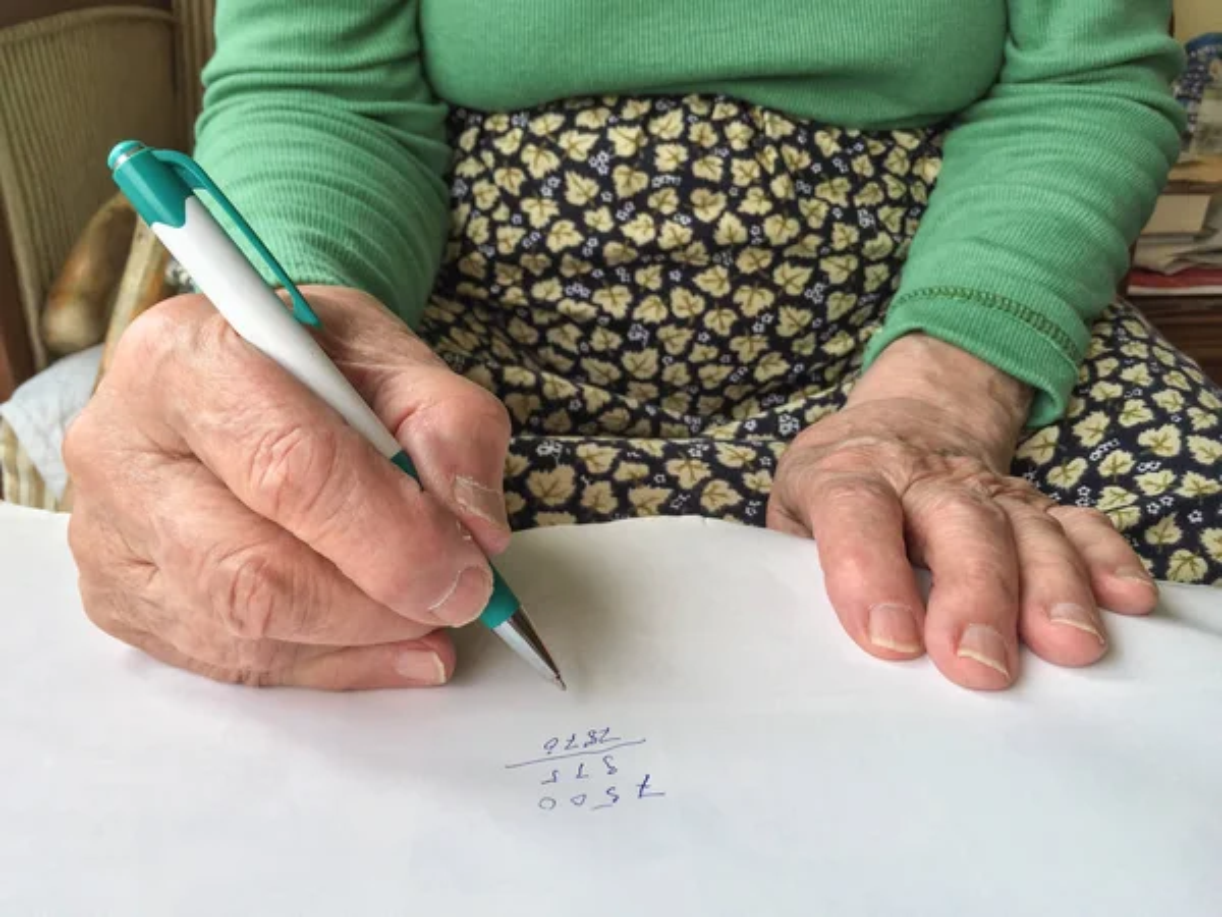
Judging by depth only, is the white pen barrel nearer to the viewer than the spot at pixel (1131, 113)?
Yes

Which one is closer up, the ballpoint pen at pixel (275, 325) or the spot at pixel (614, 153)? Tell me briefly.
The ballpoint pen at pixel (275, 325) is closest.

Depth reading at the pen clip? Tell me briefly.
The pen clip sits about 13 inches away.

